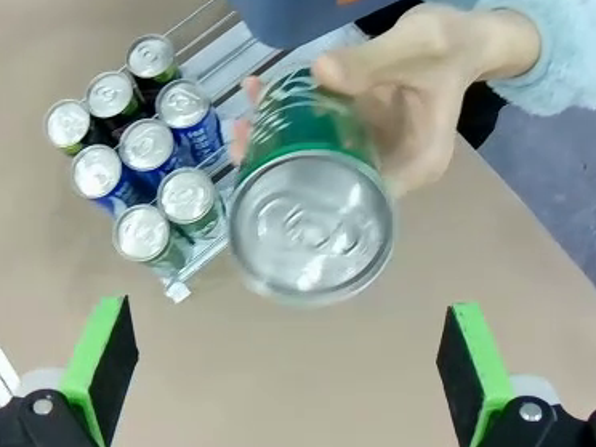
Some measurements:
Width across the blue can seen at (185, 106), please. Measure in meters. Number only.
0.045

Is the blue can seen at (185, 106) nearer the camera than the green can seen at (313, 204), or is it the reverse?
green can

